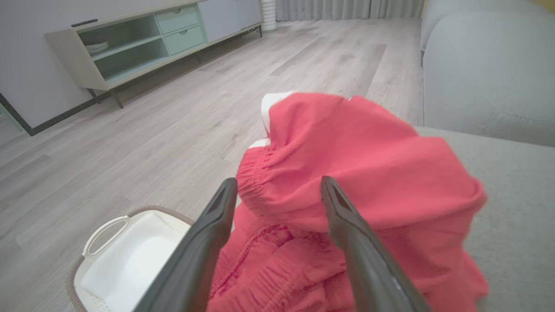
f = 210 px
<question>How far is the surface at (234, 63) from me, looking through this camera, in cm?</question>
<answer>192.1 centimeters</answer>
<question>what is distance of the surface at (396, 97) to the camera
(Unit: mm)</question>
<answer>1128 millimeters</answer>
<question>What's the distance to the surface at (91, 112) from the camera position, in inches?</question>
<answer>57.6 inches</answer>
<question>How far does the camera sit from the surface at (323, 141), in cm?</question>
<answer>11.3 centimeters</answer>
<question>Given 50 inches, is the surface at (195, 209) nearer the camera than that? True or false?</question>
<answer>True</answer>
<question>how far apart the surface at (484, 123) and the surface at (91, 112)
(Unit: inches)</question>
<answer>81.0 inches</answer>
